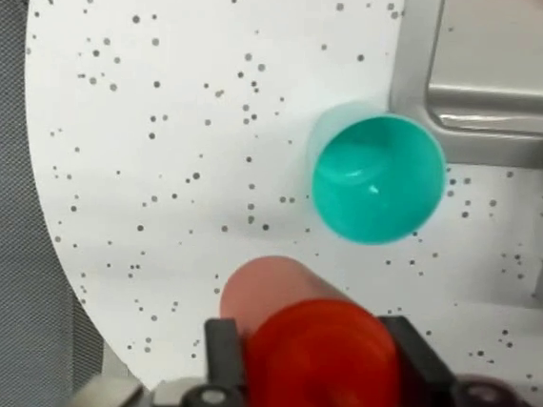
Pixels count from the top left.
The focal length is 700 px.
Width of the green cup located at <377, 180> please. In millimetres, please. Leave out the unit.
47

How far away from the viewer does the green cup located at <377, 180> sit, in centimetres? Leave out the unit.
25.4

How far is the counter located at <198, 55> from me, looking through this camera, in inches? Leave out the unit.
12.0

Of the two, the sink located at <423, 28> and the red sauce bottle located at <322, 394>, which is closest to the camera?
red sauce bottle

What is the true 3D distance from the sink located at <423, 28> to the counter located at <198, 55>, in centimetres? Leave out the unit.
9.4

